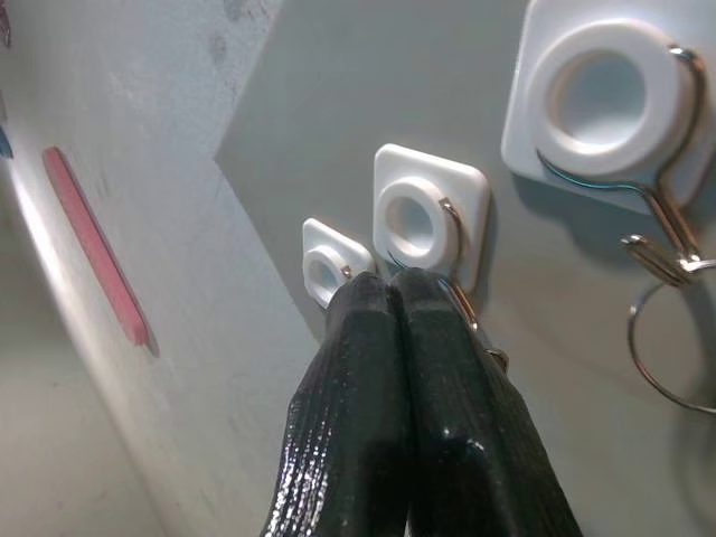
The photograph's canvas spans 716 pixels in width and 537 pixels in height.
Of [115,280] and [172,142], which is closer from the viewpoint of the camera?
[172,142]

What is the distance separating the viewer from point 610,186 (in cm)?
9.5

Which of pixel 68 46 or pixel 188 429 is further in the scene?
pixel 188 429

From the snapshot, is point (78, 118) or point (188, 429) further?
point (188, 429)

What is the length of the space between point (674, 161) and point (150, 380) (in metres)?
0.71

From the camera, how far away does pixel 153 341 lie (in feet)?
1.87

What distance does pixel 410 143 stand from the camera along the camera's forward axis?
5.47 inches

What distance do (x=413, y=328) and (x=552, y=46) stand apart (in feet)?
0.22

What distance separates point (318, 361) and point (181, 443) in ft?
2.25

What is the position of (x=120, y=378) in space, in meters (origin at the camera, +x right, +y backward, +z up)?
(-0.456, -0.849, -0.218)

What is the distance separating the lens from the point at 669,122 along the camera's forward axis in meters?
0.08

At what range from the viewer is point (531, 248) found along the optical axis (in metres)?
0.12

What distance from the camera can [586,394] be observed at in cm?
12.0

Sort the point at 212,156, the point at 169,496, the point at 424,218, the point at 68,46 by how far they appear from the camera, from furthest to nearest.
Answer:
the point at 169,496 → the point at 68,46 → the point at 212,156 → the point at 424,218

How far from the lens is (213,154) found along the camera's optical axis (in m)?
0.26

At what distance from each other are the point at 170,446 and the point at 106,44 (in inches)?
24.42

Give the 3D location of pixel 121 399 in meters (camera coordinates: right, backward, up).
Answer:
(-0.489, -0.913, -0.277)

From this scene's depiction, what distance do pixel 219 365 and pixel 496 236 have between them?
0.33 m

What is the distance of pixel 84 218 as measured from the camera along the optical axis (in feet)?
1.91

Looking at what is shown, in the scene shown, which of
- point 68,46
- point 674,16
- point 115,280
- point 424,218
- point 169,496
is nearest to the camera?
point 674,16

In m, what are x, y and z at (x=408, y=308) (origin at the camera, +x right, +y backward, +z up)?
(0.008, -0.078, -0.008)

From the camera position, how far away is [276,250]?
0.779ft
